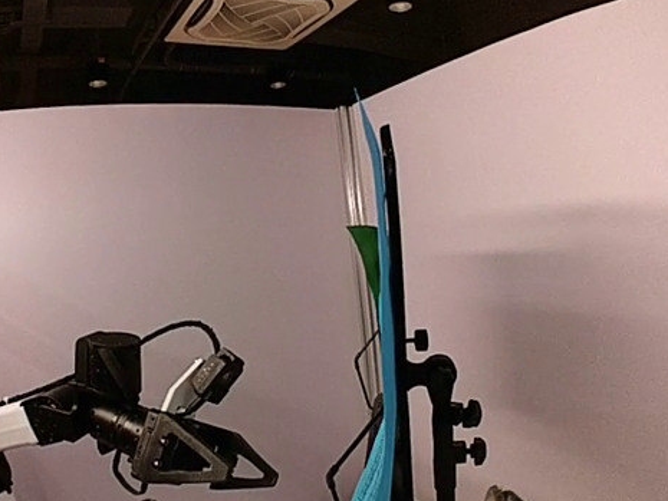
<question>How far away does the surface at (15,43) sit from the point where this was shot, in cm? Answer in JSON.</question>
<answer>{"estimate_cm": 255.2}</answer>
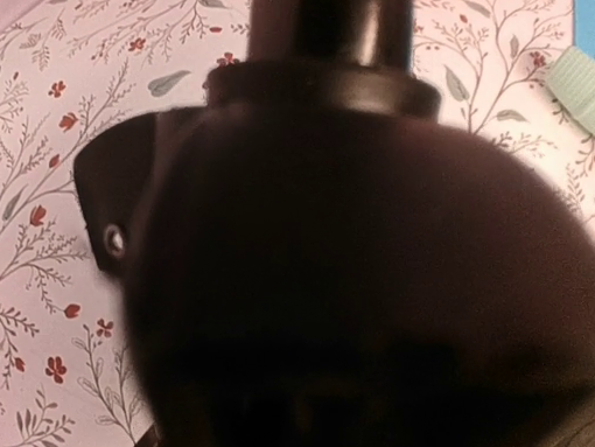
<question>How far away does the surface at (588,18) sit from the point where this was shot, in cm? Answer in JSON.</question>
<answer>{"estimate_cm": 27.8}</answer>
